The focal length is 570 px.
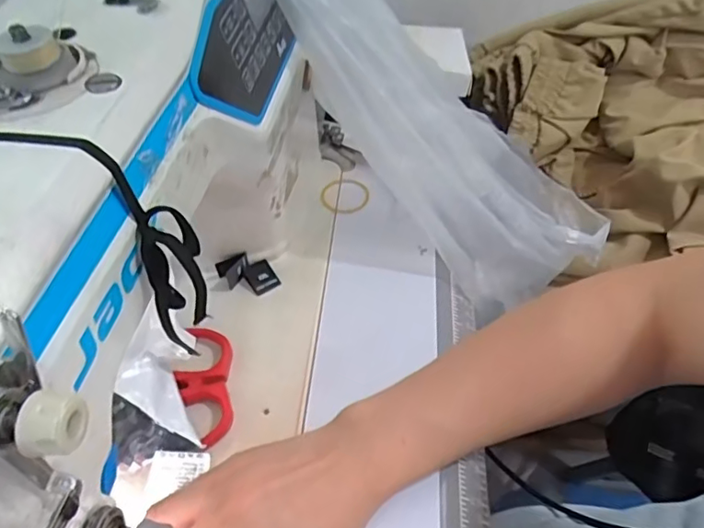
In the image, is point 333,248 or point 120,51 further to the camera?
point 333,248

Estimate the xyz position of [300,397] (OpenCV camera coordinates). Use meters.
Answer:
(-0.034, 0.088, 0.373)

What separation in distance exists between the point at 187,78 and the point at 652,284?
261mm

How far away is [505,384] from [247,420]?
16.2 centimetres

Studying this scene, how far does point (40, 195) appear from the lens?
175 mm

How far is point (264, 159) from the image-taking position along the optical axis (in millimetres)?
336

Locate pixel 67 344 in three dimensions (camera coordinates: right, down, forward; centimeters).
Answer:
(-9.1, 2.6, 18.2)

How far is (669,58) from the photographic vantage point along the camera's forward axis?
66.0 cm

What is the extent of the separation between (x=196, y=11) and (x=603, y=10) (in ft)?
1.794

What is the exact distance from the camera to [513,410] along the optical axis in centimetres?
31.8

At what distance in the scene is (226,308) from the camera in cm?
41.8

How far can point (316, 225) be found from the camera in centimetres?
46.7

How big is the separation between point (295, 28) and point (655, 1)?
0.477 meters

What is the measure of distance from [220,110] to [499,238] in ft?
0.811

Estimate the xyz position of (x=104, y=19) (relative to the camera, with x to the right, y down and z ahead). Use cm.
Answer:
(-10.7, -10.5, 24.5)

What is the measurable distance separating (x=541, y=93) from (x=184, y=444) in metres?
0.533

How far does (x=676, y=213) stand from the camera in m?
0.582

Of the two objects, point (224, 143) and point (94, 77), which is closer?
point (94, 77)

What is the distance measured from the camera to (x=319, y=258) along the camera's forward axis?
45.0 centimetres

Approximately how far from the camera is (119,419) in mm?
325

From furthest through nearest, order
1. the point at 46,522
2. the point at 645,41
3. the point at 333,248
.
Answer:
the point at 645,41, the point at 333,248, the point at 46,522

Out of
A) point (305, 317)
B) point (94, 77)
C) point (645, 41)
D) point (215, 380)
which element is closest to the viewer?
point (94, 77)

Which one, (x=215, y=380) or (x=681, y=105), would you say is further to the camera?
(x=681, y=105)
